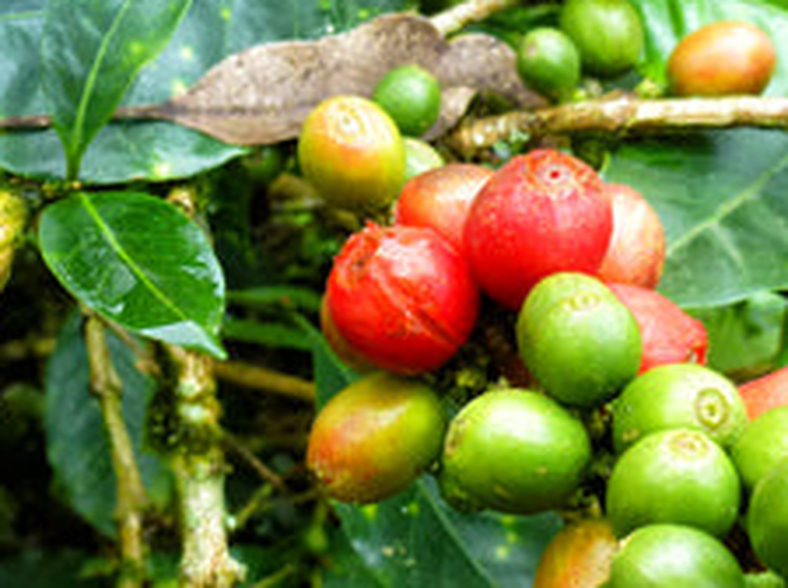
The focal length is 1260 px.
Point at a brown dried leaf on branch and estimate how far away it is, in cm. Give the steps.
Location: (334, 75)
Edges: (124, 113), (513, 54)
Size in pixels = √((513 - 124)² + (113 - 54)²) = 393 px
Real size ≈ 5.1 cm
Distance from the camera = focal length × real size / size in pixels = 1260 × 5.1 / 393 = 16.4 cm
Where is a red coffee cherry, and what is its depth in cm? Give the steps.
Location: (537, 225)
Edges: (474, 274), (597, 176)
Size in pixels = √((597 - 474)² + (274 - 176)²) = 157 px
Real size ≈ 1.5 cm
Distance from the camera = focal length × real size / size in pixels = 1260 × 1.5 / 157 = 12.0 cm
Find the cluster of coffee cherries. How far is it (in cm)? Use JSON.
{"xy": [646, 467], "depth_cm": 10.3}
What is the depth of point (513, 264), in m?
0.122
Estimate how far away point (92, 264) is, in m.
0.138
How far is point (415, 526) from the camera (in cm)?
19.0
